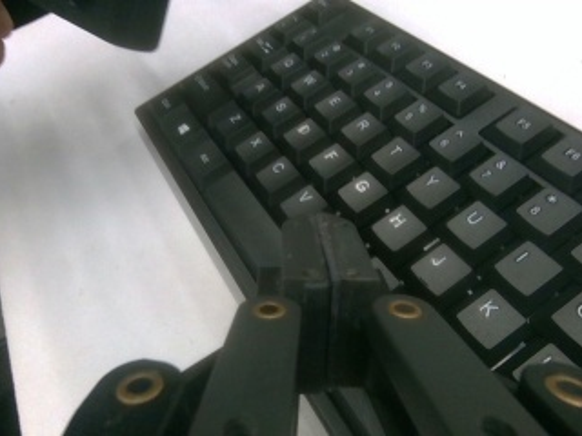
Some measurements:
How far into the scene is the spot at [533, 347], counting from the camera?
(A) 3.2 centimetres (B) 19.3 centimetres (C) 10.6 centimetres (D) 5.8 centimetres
C
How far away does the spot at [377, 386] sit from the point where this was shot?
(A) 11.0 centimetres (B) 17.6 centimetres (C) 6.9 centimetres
C
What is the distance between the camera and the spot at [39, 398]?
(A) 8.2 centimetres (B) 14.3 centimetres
B
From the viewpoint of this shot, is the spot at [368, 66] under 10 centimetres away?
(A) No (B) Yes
A
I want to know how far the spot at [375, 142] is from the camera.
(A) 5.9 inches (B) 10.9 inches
A
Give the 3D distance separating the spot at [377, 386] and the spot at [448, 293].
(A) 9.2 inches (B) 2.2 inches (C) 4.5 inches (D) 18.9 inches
B
